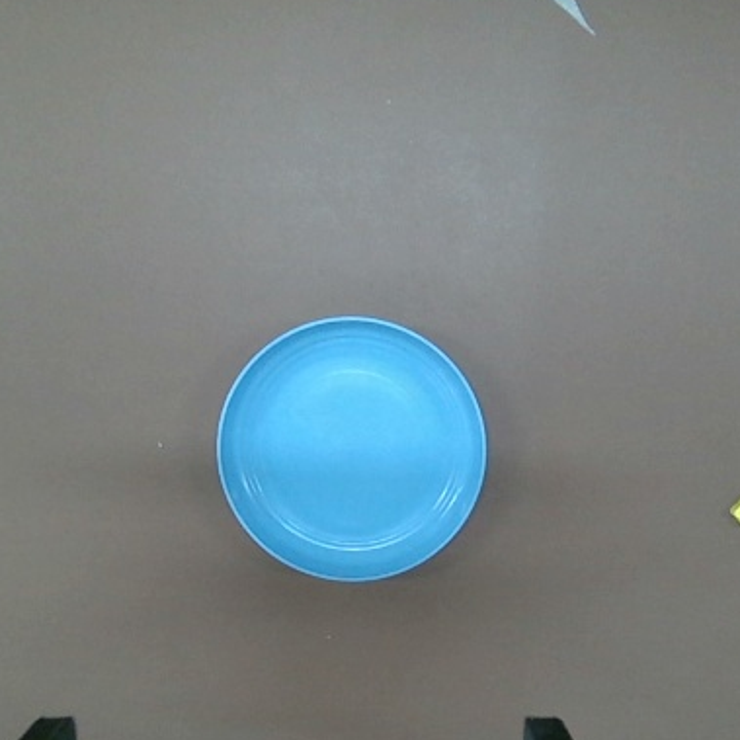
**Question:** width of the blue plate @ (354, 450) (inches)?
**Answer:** 7.8 inches

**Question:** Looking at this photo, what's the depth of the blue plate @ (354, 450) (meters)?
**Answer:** 0.572 meters

